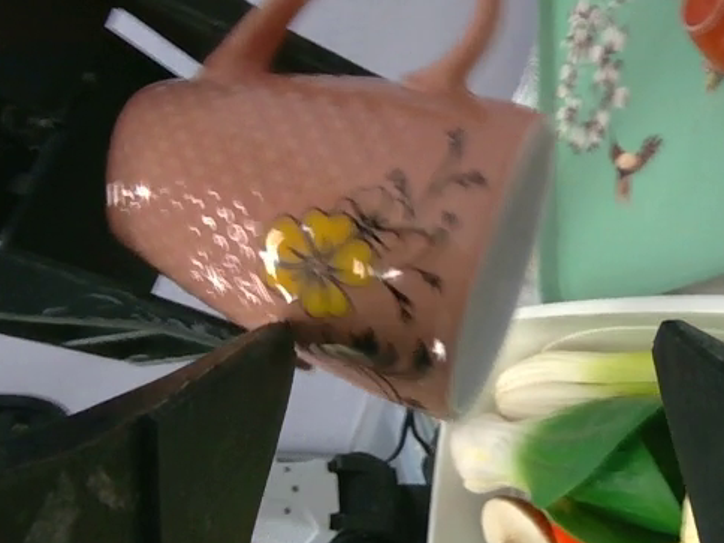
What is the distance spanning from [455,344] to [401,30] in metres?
0.623

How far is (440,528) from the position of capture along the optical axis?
506 millimetres

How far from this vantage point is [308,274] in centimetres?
14.0

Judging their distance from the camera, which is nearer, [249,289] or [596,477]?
[249,289]

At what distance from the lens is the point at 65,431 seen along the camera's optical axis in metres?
0.092

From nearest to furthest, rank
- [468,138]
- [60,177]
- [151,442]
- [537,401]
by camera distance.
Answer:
[151,442] < [468,138] < [60,177] < [537,401]

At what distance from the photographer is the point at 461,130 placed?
0.429 feet

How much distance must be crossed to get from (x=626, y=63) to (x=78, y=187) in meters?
0.425

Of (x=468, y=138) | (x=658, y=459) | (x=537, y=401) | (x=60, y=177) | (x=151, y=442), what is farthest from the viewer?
(x=537, y=401)

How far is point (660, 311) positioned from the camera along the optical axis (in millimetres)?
306

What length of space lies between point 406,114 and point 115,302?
0.090 meters

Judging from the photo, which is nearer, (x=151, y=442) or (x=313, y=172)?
(x=151, y=442)

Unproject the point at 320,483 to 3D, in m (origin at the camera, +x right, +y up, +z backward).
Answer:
(-0.031, -0.173, -0.545)

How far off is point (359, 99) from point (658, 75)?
38.3 cm

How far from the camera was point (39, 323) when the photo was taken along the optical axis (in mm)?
192

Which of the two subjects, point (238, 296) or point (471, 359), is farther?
point (238, 296)

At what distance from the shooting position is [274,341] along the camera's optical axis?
0.139m

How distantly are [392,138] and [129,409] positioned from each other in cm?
7.1

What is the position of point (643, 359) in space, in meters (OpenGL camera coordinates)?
(0.175, -0.056, -0.382)

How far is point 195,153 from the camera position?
15.9 cm

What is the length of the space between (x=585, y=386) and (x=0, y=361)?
629 millimetres

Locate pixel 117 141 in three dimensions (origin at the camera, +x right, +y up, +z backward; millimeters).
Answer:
(-61, 33, -176)

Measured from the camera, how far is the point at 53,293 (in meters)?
0.175
